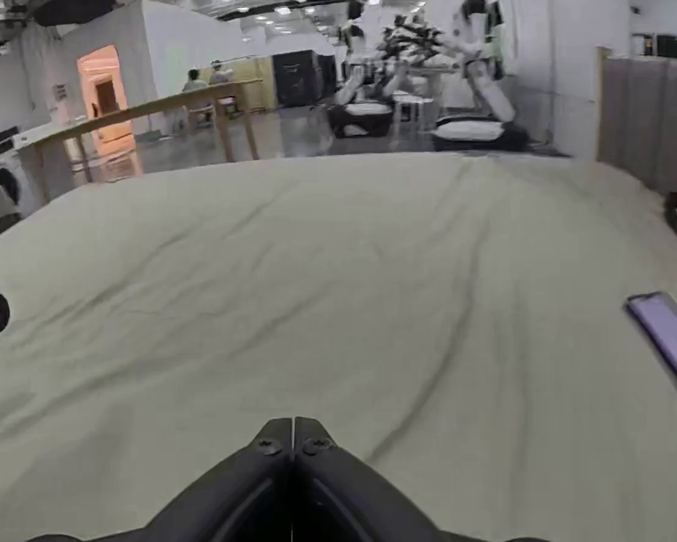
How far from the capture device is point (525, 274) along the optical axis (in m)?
0.411

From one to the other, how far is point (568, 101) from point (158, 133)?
6.854 meters

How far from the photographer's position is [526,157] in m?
0.949

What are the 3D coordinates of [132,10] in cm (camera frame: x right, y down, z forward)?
(-385.4, -522.7, 477.2)

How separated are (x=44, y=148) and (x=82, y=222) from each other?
2.051 m

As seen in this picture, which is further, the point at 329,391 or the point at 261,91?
the point at 261,91

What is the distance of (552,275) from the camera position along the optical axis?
40.5 centimetres

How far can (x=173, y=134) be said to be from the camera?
242.15 inches

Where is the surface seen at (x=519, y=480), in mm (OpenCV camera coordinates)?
(131, 143, 196)

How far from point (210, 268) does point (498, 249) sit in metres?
0.410

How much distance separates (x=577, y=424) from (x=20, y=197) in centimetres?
321.3

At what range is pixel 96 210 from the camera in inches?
32.22

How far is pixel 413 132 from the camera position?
3515mm

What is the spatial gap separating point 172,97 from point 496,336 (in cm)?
194.8

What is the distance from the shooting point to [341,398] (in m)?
0.271

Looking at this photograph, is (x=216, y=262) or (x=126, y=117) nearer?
(x=216, y=262)

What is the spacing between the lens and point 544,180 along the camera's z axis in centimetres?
73.8

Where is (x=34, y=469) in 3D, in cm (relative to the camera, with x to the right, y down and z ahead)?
(-24.9, 17.0, 18.4)

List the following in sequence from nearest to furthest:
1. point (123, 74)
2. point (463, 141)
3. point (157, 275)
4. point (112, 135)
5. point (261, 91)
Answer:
point (157, 275) → point (463, 141) → point (123, 74) → point (112, 135) → point (261, 91)

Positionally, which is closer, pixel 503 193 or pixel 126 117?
pixel 503 193

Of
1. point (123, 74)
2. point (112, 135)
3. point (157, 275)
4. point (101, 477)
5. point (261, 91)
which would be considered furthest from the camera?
point (261, 91)

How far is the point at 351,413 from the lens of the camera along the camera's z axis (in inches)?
10.15

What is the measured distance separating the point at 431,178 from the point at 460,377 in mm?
582
